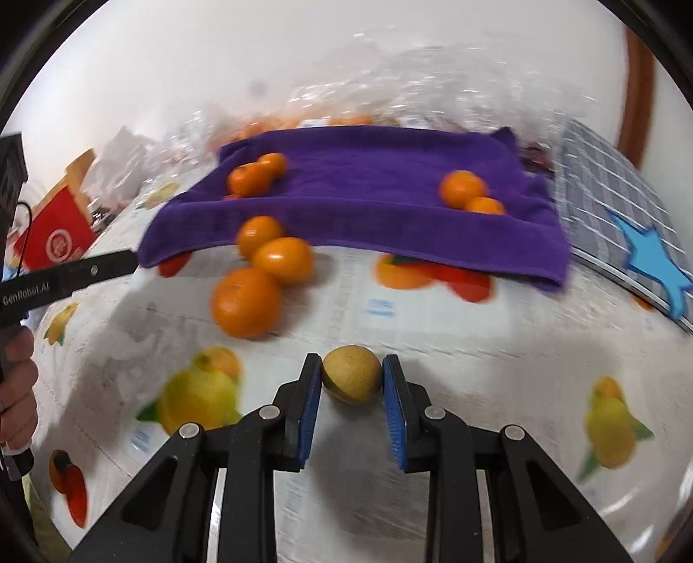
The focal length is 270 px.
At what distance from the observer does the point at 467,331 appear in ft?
0.469

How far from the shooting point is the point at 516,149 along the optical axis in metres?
0.255

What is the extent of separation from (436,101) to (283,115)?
25.9 cm

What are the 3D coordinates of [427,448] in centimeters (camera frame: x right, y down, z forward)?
(2.1, 4.3, 6.3)

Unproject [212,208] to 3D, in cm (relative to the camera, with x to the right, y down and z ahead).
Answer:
(-11.4, -7.1, 19.1)

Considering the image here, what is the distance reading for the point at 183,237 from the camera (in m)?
0.204

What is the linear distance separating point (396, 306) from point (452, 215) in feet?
0.224

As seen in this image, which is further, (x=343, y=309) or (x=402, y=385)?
(x=343, y=309)

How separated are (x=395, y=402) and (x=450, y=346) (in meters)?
0.069

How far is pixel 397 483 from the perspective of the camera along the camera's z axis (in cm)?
9.3

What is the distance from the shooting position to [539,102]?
20.9 centimetres

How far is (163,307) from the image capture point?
0.171m

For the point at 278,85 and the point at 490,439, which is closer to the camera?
the point at 490,439

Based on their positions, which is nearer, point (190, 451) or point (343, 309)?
point (190, 451)

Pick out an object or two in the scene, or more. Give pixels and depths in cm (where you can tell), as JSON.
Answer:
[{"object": "checked cloth", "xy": [615, 195]}, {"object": "small yellow-brown fruit", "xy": [352, 375], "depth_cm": 10.1}, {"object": "purple towel", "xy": [368, 191], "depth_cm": 24.2}, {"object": "table", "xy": [498, 347], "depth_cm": 13.5}]

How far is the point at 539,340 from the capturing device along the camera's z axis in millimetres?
133

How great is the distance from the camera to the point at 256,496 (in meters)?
0.041

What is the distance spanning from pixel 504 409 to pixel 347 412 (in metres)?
0.080
